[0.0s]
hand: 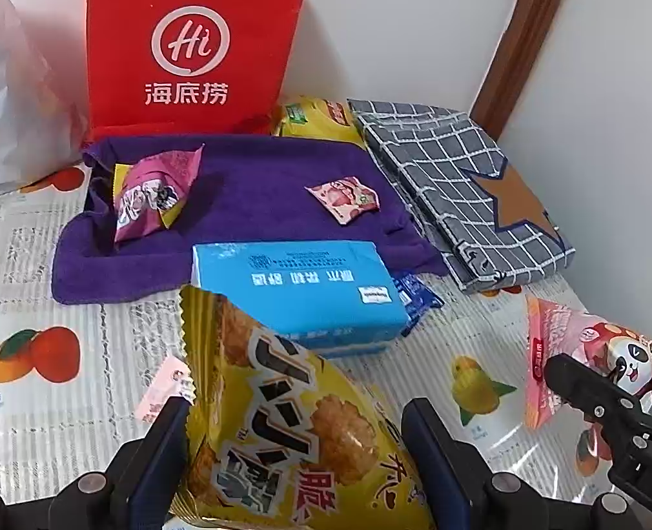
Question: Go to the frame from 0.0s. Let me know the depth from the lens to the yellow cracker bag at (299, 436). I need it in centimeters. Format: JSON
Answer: {"value_cm": 7.7}

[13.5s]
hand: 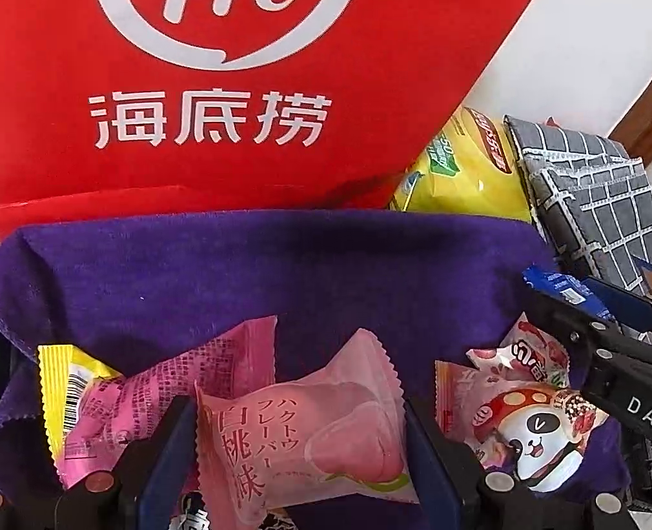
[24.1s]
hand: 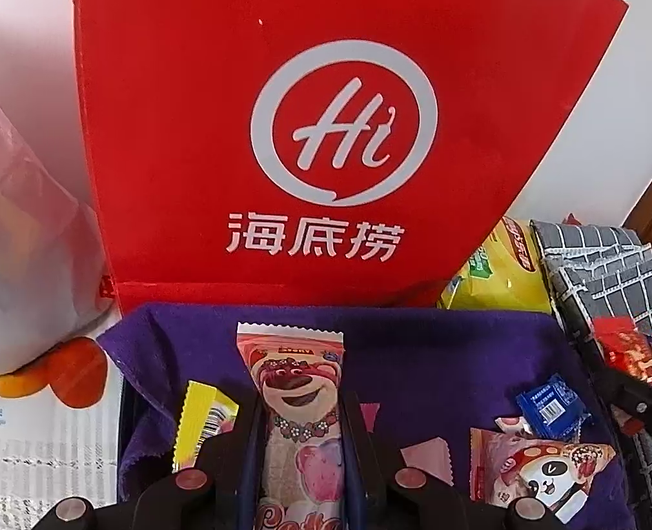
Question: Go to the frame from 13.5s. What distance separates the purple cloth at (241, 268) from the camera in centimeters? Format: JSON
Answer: {"value_cm": 20.0}

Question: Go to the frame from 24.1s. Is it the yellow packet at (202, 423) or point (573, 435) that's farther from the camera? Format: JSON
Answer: {"value": "point (573, 435)"}

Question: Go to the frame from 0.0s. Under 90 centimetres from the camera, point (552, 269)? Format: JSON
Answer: {"value": true}

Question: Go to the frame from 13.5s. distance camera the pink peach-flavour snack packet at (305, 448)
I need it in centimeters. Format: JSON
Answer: {"value_cm": 9.6}

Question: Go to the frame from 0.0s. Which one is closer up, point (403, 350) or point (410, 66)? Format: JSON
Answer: {"value": "point (403, 350)"}

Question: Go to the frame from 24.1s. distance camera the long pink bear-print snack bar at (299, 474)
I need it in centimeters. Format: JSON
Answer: {"value_cm": 8.8}

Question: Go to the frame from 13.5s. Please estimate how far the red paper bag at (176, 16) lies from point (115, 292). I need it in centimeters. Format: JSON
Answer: {"value_cm": 13.1}

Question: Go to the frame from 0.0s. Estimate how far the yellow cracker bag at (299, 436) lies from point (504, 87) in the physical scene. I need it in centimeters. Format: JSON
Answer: {"value_cm": 79.5}

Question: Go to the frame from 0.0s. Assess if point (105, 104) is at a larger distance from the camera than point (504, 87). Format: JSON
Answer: {"value": false}

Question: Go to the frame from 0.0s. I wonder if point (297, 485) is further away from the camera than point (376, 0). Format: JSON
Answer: {"value": false}

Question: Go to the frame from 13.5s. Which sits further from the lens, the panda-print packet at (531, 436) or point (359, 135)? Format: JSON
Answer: {"value": "point (359, 135)"}

